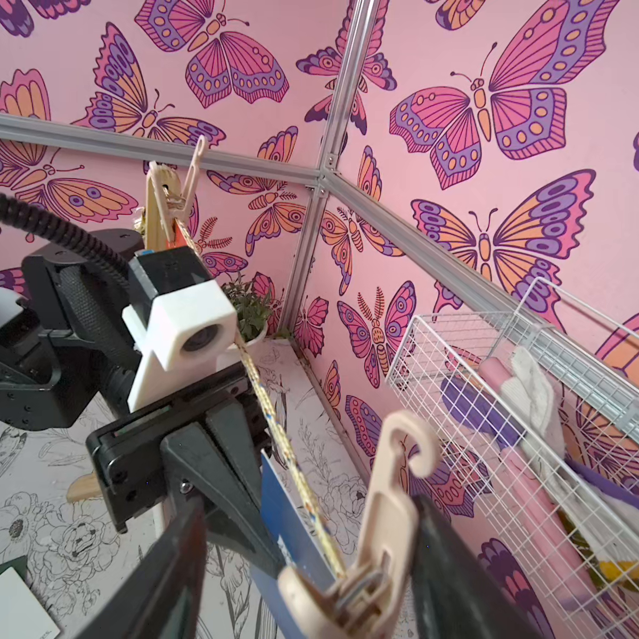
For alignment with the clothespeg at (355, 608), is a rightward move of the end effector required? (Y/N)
Y
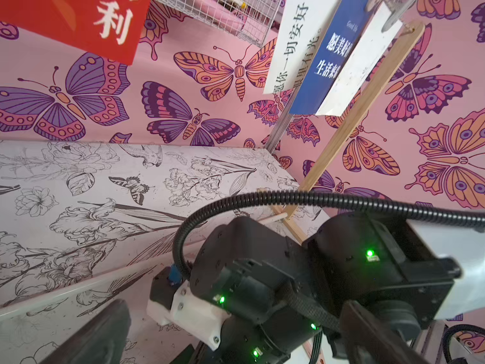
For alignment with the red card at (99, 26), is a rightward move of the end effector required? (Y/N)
N
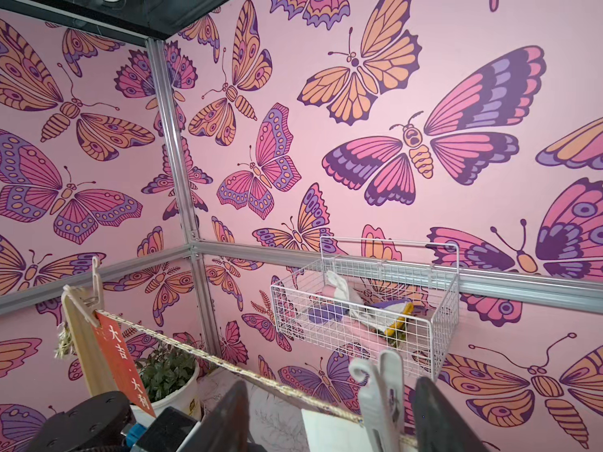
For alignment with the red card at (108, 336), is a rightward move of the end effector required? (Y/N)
N
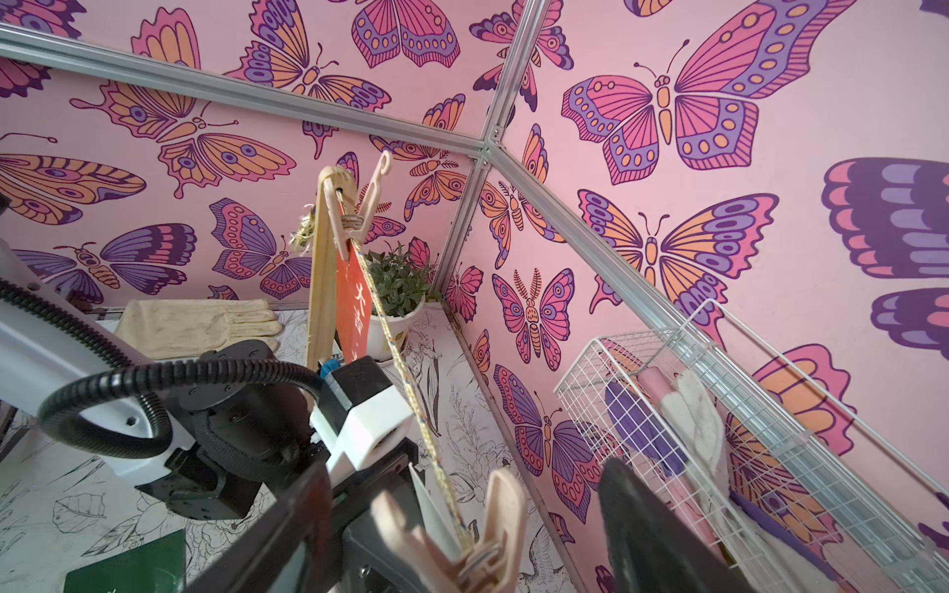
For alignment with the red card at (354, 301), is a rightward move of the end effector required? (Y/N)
N
